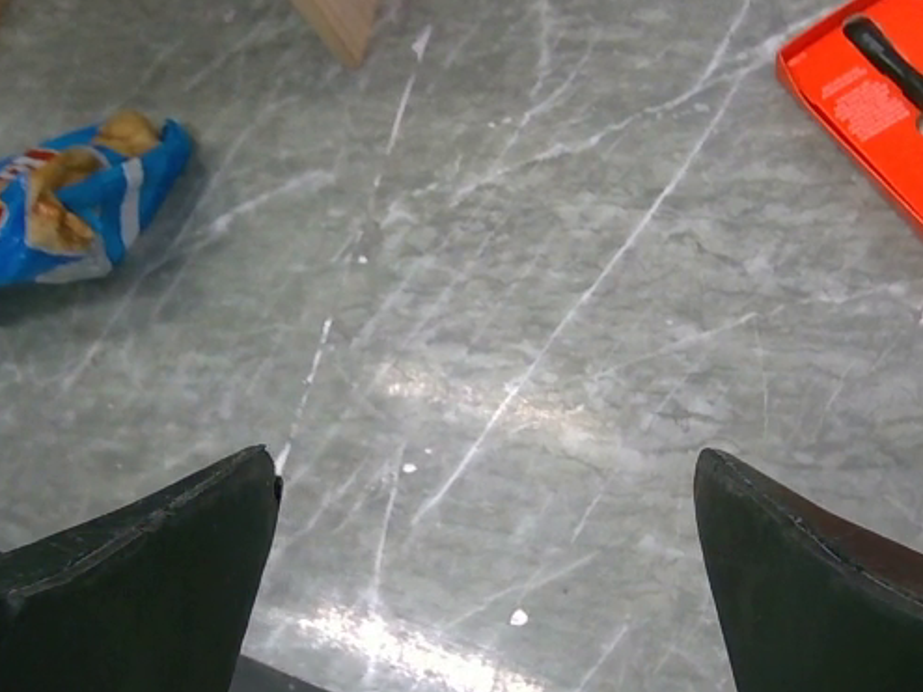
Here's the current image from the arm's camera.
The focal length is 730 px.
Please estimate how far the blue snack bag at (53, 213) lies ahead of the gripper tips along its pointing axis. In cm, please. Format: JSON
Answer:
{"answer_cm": 26.0}
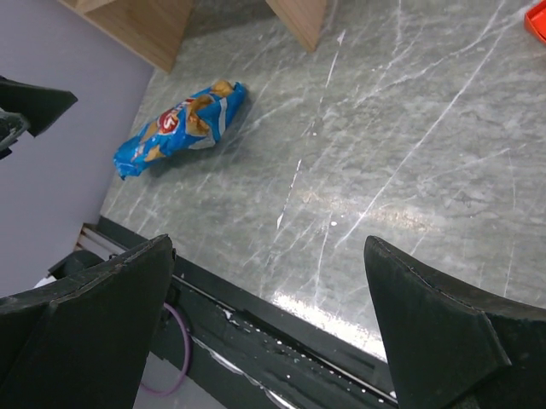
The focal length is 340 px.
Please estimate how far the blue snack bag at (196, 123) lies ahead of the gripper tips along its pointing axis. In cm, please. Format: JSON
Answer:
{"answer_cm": 32.9}
